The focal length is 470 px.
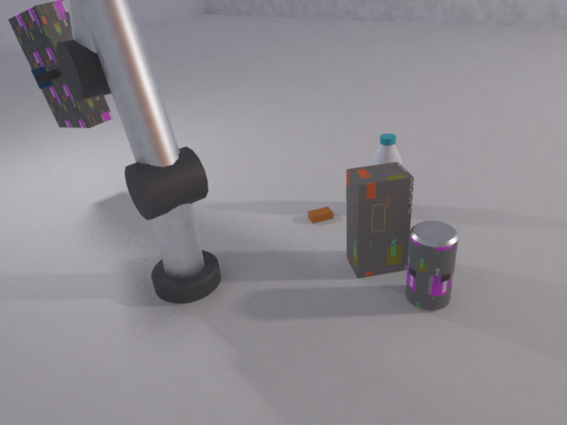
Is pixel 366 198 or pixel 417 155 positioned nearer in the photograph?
pixel 366 198

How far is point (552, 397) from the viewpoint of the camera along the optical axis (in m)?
0.56

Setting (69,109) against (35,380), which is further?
(69,109)

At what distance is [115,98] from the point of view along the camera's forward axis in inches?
25.60

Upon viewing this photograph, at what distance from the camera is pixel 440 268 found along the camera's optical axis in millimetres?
656

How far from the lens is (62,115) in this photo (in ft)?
3.24

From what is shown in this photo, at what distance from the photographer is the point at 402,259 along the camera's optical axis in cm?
77.4

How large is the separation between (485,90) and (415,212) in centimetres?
90.8

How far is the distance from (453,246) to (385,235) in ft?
0.40

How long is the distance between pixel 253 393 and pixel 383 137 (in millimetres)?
520

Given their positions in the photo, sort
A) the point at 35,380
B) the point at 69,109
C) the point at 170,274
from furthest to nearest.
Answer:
the point at 69,109 > the point at 170,274 > the point at 35,380

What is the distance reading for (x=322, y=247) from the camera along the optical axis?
0.86m

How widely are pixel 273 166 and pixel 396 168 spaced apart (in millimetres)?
507

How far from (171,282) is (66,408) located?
0.744 ft

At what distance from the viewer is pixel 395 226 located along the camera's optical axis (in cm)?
73.9

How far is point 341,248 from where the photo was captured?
85.5 centimetres

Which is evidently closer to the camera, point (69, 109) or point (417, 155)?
point (69, 109)

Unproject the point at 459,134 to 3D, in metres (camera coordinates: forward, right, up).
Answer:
(1.294, 0.484, 0.215)

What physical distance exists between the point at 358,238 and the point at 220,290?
0.24 metres

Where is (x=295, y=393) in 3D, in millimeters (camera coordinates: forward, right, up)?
(588, 15, -227)

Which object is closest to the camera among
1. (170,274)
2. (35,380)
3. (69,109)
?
(35,380)

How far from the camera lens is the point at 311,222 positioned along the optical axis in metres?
0.94

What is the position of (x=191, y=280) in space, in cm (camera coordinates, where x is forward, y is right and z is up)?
(74.7, -14.6, -10.9)
